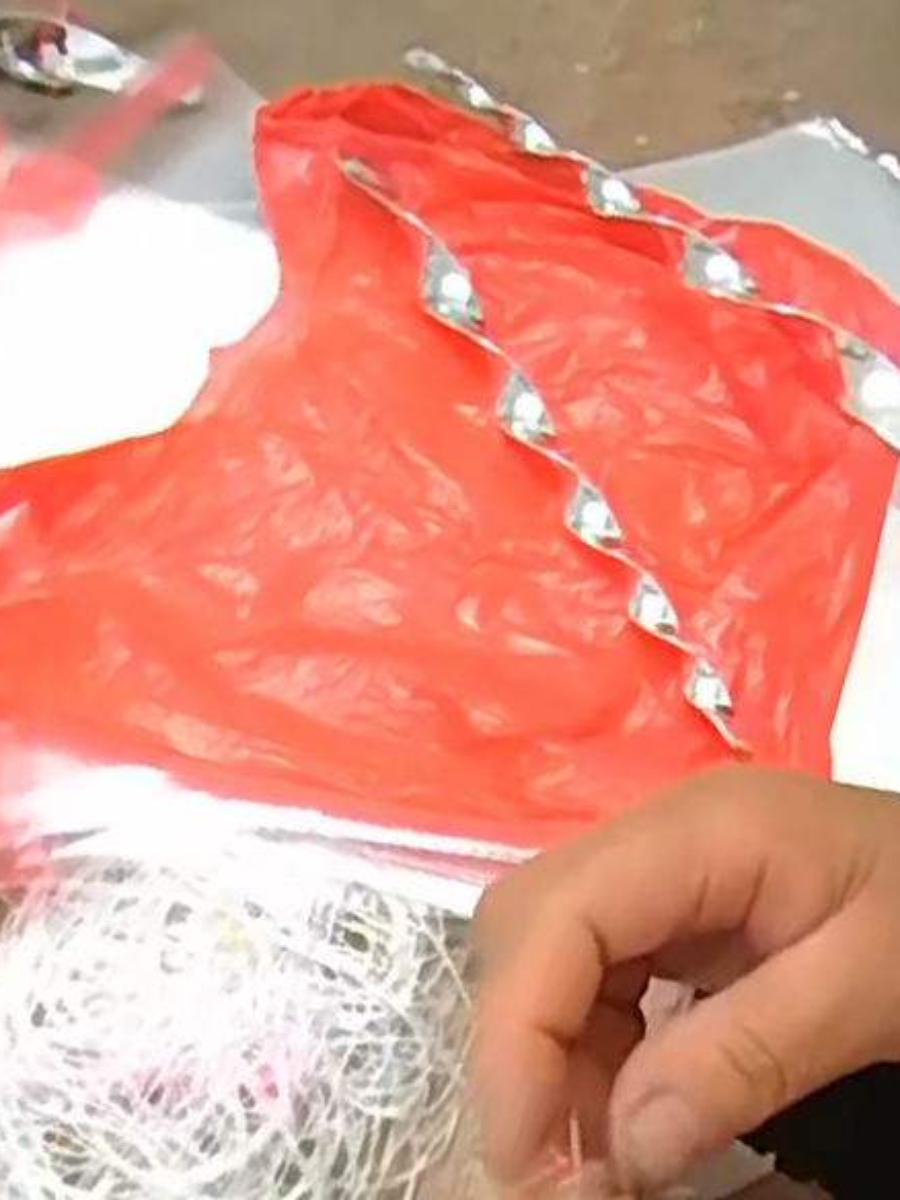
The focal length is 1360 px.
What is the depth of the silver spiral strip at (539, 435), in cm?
46.6
